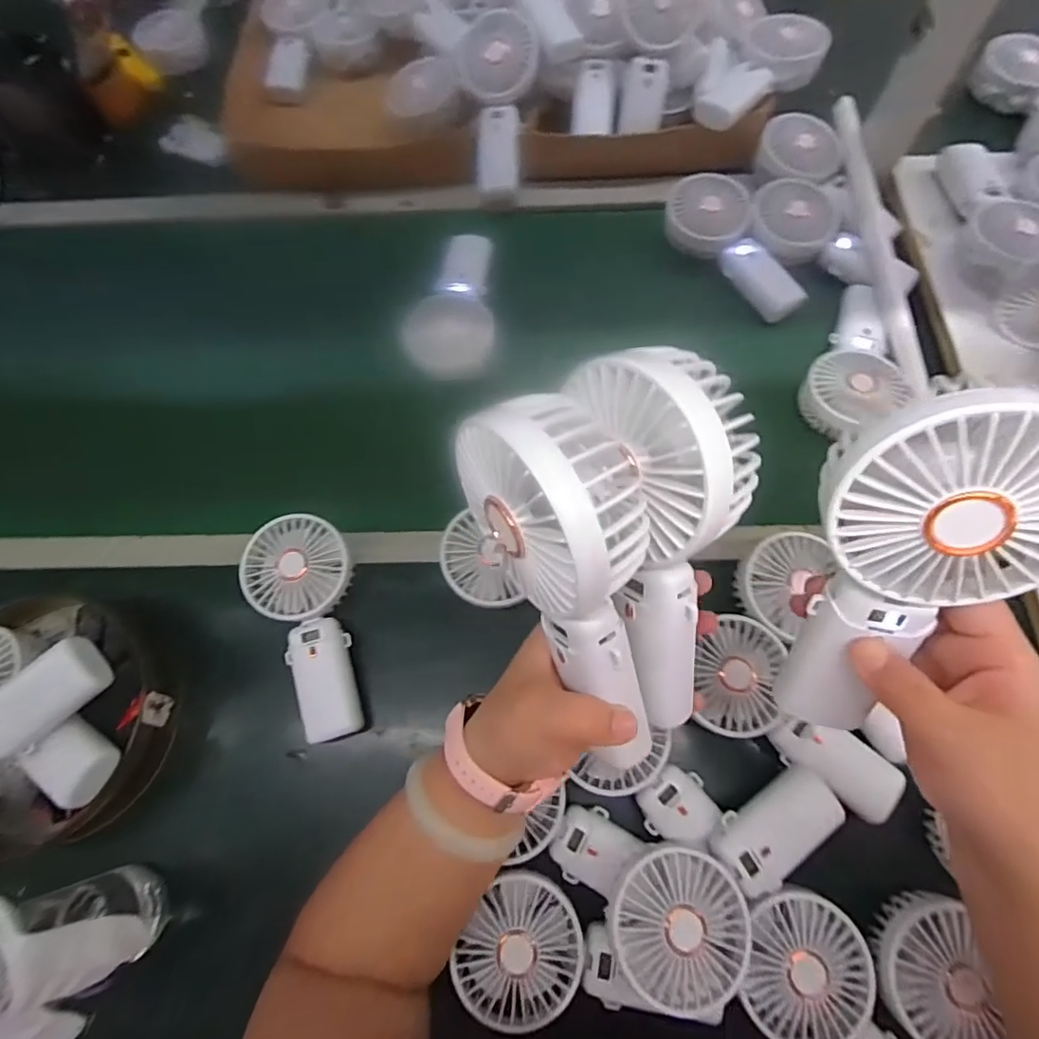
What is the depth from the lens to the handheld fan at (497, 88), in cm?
66.2
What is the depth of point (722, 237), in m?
0.594
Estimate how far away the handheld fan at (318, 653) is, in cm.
48.2
